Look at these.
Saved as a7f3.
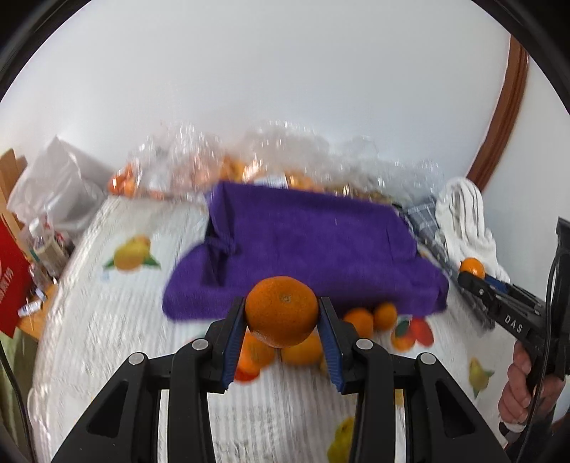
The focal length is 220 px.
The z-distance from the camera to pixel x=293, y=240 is 31.7 centimeters.
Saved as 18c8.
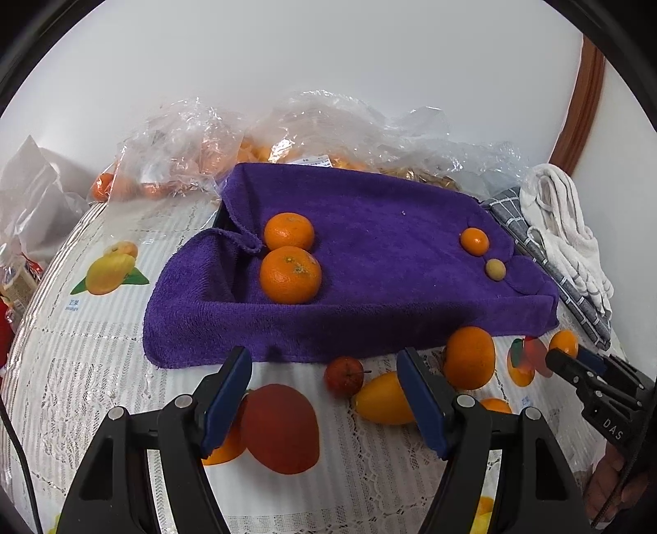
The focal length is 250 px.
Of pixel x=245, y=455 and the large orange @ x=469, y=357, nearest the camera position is pixel x=245, y=455.
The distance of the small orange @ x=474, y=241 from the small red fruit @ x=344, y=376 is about 22.4 centimeters.
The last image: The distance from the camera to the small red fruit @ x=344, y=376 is 12.8 centimeters.
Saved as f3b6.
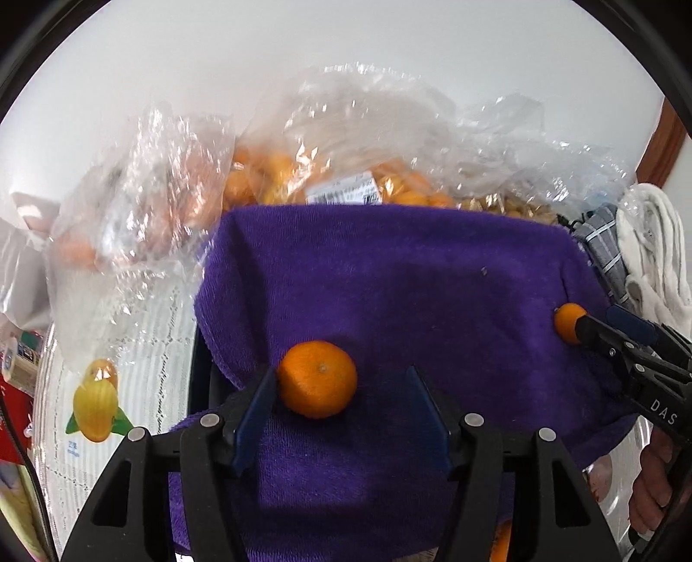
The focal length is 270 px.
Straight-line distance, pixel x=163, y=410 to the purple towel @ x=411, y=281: 19.0 centimeters.
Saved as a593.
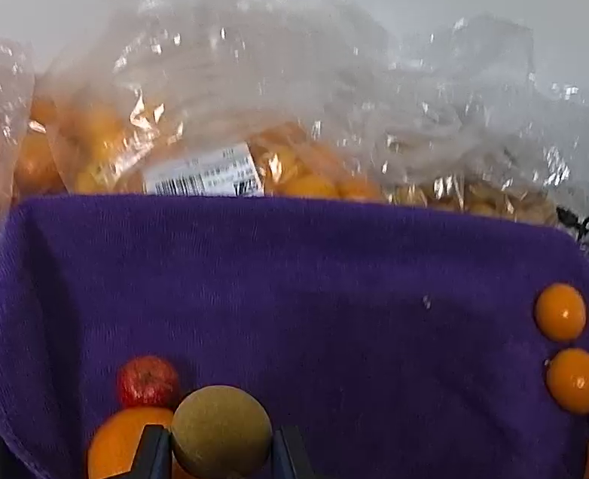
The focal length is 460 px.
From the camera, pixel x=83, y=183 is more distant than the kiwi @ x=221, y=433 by 10.4 centimeters.
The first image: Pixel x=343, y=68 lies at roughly 30.7 centimeters from the camera.
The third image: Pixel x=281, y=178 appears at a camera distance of 18.2 centimeters.
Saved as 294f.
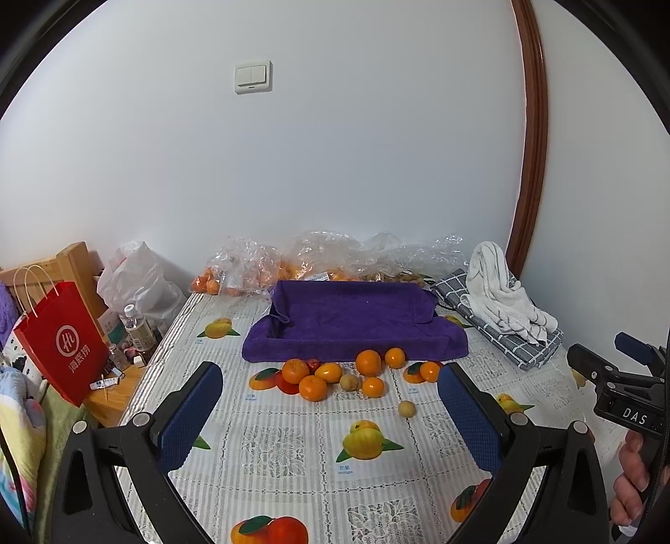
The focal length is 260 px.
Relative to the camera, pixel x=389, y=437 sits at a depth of 29.5 centimeters.
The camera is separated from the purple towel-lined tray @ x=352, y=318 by 52.0 centimeters.
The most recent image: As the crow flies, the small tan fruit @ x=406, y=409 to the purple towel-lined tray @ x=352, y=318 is 23.7 centimeters.
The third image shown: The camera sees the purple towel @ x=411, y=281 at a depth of 18.7 centimeters.
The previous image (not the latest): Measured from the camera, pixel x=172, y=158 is 22.7 centimeters away.
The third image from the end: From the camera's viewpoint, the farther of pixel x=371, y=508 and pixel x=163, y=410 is pixel x=163, y=410.
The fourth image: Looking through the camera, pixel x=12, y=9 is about 22.1 centimeters away.
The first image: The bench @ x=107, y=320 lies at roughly 17.7 centimeters from the camera.
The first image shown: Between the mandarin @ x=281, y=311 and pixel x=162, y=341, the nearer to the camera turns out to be the mandarin @ x=281, y=311.
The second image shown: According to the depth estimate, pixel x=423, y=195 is 30.7 centimeters from the camera.
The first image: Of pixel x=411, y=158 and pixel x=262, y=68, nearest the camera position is pixel x=262, y=68.
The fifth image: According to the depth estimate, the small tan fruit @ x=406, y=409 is 31.7 centimeters from the camera.
